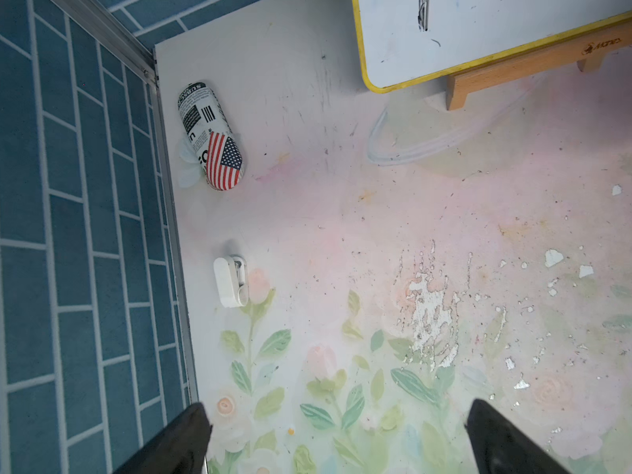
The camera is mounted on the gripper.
Does the wooden stand @ (586, 48) appear somewhere other than right of the photo's centre? No.
Should a planner that only sees the left half of the picture be able to grasp the flag-printed bottle @ (209, 134)? Yes.
